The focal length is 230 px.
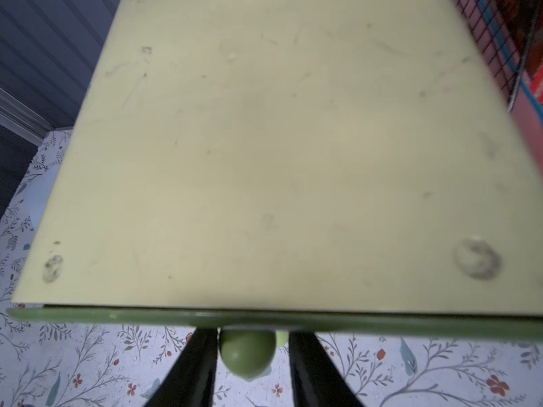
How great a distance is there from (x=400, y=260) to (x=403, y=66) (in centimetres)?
6.9

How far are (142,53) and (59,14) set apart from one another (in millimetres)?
331

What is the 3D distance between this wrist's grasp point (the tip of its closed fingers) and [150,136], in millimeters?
91

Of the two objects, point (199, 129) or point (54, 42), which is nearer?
point (199, 129)

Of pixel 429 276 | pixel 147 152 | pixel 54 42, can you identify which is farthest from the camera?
pixel 54 42

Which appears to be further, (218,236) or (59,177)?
(59,177)

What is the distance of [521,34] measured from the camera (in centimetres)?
16.7

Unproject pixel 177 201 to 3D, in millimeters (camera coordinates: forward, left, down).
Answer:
(84, 36, -1)

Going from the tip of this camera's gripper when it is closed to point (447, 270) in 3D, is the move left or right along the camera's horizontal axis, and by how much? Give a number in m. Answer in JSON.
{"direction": "right", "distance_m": 0.053}

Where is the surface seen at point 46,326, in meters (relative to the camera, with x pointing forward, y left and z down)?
(0.319, 0.336, 0.172)

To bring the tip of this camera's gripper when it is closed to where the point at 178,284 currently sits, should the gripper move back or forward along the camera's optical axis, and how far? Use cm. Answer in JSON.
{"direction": "back", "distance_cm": 2.2}

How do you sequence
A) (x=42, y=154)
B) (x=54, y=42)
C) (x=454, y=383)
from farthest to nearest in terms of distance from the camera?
(x=42, y=154)
(x=54, y=42)
(x=454, y=383)

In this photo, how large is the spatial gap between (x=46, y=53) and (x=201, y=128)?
0.47m

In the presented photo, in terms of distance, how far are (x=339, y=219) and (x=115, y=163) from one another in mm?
96

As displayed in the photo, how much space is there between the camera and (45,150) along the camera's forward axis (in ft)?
1.55

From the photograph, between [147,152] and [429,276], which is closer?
[429,276]

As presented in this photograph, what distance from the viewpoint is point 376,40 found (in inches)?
3.84

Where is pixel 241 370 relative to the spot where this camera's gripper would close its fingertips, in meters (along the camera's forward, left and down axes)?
(-0.013, 0.005, 0.008)

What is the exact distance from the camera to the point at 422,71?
0.09 m

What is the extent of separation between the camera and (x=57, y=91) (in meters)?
0.42

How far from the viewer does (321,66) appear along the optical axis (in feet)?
0.32

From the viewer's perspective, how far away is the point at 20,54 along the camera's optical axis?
354 millimetres

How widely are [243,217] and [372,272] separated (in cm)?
4.2

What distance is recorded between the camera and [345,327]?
66 millimetres

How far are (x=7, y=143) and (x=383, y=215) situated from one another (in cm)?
73.2

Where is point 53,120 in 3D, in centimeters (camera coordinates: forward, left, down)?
(49.5, 51.2, -18.2)

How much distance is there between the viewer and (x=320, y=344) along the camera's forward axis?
8.0cm
